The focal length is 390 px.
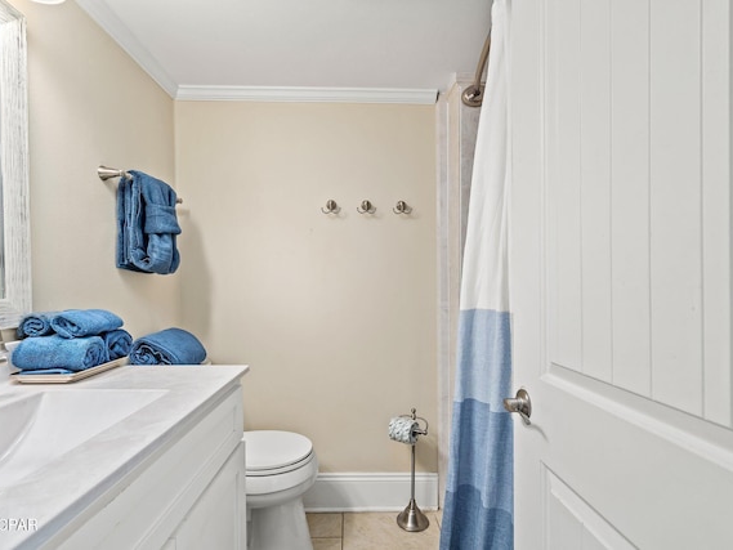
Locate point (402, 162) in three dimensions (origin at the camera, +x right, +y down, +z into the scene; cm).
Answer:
(19, -61, 213)

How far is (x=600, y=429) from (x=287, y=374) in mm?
1700

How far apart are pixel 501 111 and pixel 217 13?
112 cm

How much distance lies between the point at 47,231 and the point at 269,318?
42.7 inches

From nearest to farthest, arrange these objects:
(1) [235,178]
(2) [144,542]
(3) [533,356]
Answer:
(2) [144,542], (3) [533,356], (1) [235,178]

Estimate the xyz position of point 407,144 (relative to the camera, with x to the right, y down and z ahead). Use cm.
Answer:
(22, -70, 213)

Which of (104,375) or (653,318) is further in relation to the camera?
(104,375)

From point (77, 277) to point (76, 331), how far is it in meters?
0.33

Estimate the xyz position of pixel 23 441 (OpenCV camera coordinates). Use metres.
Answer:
(-0.75, 0.36, 0.84)

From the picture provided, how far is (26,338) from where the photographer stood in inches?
41.2

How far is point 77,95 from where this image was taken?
1314 millimetres

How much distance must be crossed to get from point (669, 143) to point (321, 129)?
6.03 ft

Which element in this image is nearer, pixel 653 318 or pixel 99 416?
pixel 653 318

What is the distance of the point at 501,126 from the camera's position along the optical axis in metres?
1.27

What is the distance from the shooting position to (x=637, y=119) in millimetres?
549

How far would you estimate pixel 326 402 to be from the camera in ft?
6.93

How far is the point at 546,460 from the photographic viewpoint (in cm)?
77

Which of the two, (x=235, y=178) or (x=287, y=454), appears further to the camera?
(x=235, y=178)

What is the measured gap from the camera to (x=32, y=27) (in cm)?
113

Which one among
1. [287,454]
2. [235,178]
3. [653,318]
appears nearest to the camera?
[653,318]

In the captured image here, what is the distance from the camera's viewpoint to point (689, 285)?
18.5 inches

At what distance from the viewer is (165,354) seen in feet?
4.64

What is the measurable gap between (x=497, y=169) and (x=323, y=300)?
116cm
